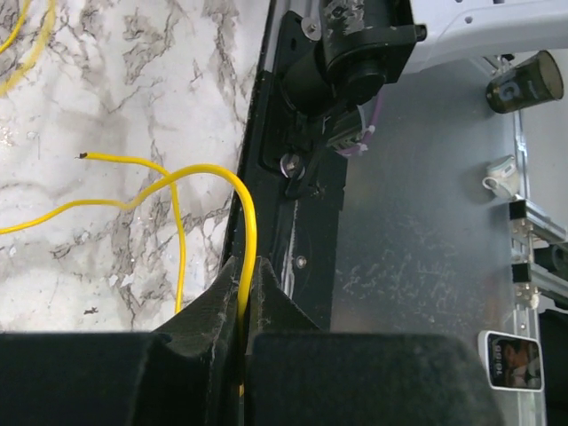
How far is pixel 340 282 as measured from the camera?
0.409 m

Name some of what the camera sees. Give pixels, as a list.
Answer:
- yellow wire (247, 231)

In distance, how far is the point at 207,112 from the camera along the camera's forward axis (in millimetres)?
355

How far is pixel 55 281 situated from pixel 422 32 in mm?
325

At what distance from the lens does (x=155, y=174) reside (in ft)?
1.030

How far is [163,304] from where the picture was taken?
0.974ft

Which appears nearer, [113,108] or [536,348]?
[113,108]

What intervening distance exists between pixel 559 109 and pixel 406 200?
85.65 inches

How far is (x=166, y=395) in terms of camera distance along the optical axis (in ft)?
0.125

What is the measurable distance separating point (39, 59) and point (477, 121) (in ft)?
2.126

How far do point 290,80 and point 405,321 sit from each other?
30.6 centimetres

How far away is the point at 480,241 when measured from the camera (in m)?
0.600

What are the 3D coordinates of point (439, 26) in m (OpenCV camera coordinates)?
(0.120, -0.144, 0.301)

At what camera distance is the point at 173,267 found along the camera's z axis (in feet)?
1.008

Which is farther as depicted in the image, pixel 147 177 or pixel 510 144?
pixel 510 144

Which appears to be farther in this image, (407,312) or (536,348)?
(536,348)

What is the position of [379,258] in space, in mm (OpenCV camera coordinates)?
(111, 54, 455)

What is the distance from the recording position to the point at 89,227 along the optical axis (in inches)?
10.84
